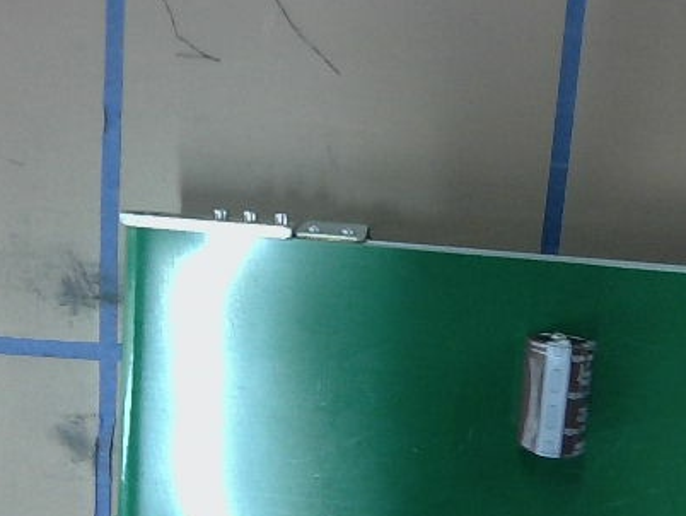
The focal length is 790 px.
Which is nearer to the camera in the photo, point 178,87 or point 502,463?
point 502,463

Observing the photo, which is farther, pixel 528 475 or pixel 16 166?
pixel 16 166

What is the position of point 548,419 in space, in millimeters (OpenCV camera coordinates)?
(94, 74, 357)

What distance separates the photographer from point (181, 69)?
16.96 inches

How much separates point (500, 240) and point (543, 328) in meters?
0.078

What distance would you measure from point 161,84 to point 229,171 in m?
0.059

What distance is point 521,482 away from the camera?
0.374 meters

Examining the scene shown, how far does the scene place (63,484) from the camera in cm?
46.1

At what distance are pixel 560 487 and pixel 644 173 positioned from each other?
0.567ft

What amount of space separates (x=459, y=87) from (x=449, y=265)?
0.111 meters

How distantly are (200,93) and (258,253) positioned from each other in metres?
0.113

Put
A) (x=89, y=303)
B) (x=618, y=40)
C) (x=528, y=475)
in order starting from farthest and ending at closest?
(x=89, y=303) → (x=618, y=40) → (x=528, y=475)

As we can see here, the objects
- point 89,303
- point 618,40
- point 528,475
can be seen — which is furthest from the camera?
point 89,303

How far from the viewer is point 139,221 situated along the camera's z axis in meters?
0.367

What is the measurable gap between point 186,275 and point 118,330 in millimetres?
100

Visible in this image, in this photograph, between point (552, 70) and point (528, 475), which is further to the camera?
point (552, 70)

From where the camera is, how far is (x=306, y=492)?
380mm

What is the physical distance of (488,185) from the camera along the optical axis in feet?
1.404

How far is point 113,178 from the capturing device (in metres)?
0.439

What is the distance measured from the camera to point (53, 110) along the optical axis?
437 millimetres

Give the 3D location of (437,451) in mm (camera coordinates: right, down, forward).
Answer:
(46, 93, 375)

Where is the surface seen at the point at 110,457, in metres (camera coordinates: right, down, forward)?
(-0.136, 0.116, 0.458)

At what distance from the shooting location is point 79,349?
0.451 m
